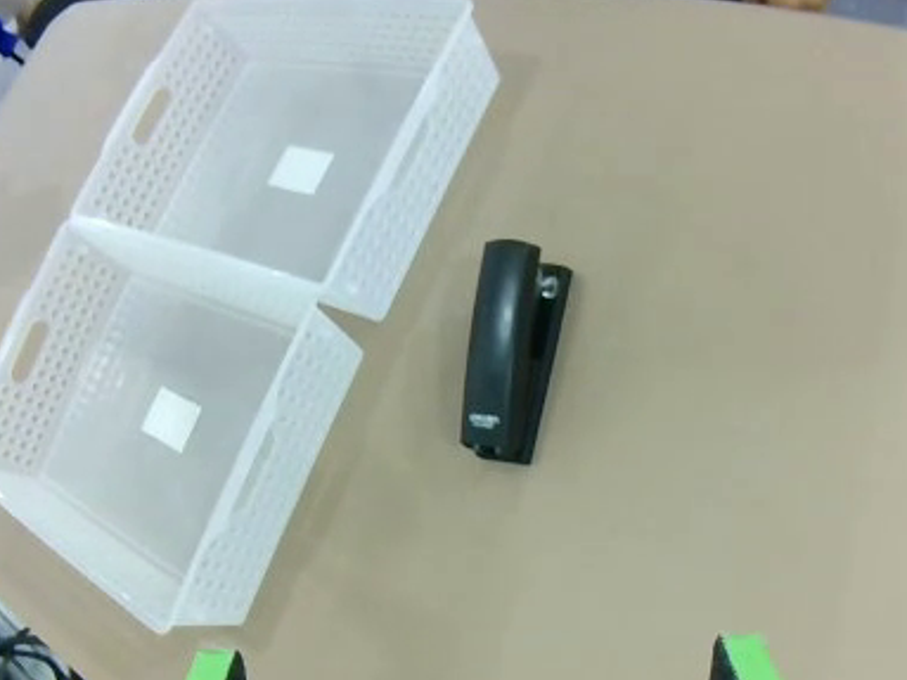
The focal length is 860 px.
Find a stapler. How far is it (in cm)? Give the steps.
Location: (510, 344)
Edges: (489, 457), (531, 246)
Span in the image = √((531 - 489)² + (457 - 246)²) = 215 px
Actual span ≈ 11.4 cm
Distance from the camera = focal length · actual span / span in the image = 860 · 11.4 / 215 = 45.6 cm
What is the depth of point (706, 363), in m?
0.446
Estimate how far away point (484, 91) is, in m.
0.549
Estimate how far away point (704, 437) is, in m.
0.436
